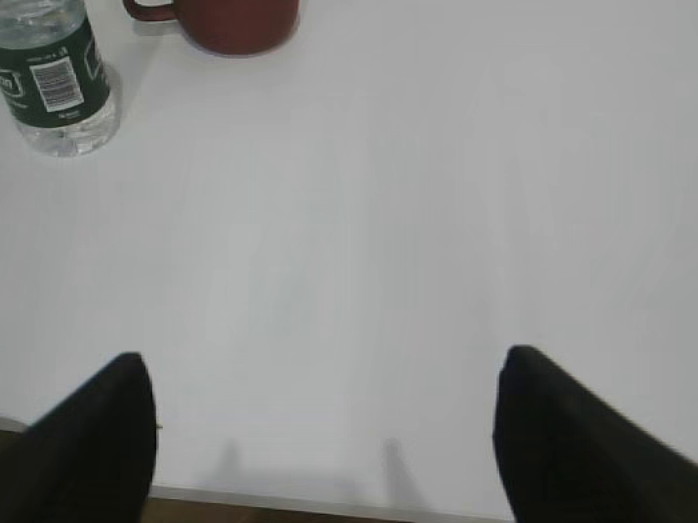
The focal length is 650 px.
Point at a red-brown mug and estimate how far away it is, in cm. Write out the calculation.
Pixel: (236, 11)
Edge pixels: (127, 11), (296, 11)
Size in pixels = 296 − 127 = 169 px
True size ≈ 9.9 cm
Depth = focal length × true size / size in pixels = 650 × 9.9 / 169 = 38.1 cm
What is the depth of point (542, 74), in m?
0.39
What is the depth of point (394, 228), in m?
0.32
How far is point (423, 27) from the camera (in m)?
0.42
